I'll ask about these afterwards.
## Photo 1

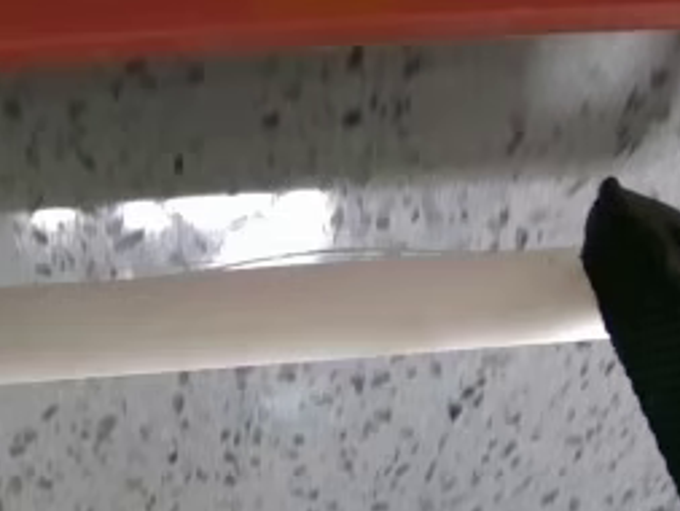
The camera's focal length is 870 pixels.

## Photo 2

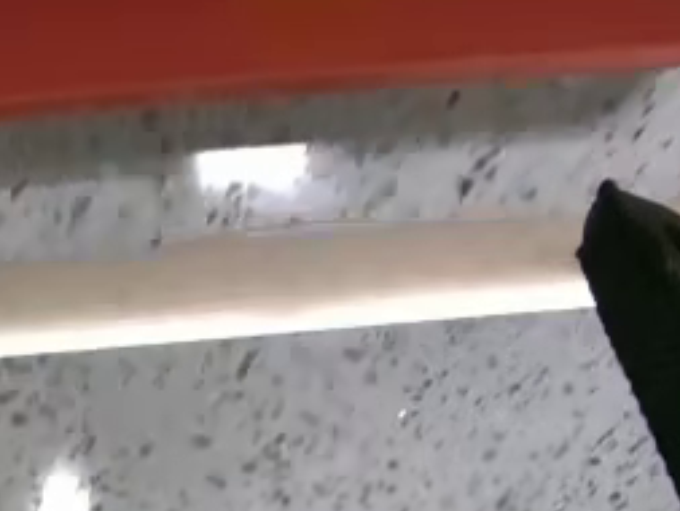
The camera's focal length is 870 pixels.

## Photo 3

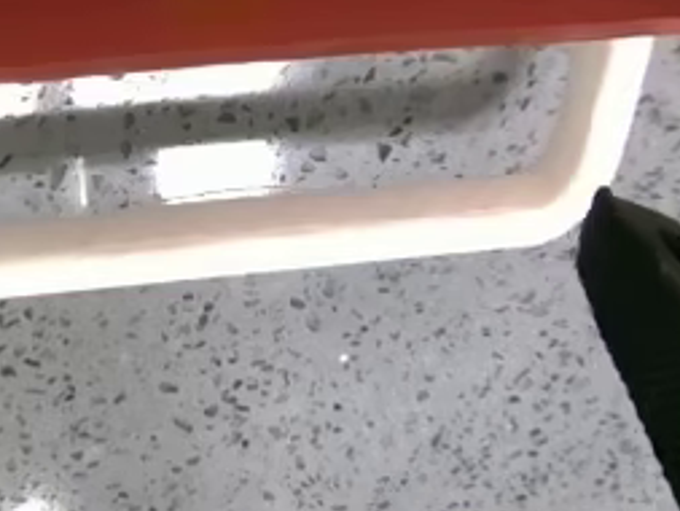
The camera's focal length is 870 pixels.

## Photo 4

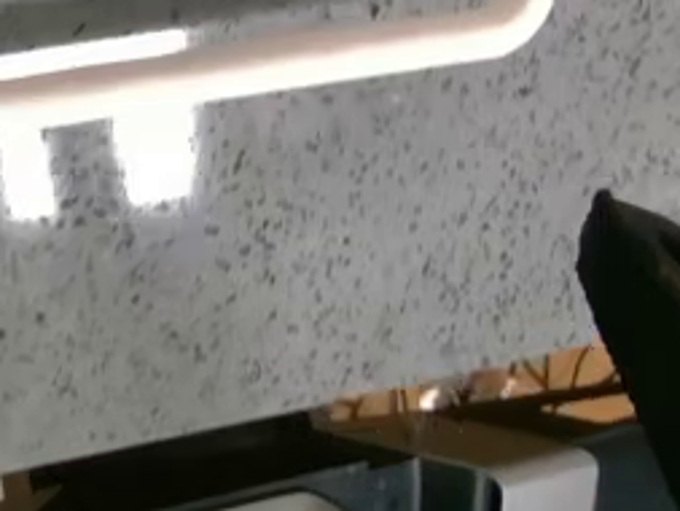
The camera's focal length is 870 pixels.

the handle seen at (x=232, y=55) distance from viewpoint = 198 mm
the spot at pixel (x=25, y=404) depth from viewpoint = 260 mm
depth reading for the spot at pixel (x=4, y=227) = 228 mm
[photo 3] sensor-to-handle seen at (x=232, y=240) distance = 153 mm
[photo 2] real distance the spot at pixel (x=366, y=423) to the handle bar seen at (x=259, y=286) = 74 mm
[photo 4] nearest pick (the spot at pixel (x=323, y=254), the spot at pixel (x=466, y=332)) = The spot at pixel (x=323, y=254)
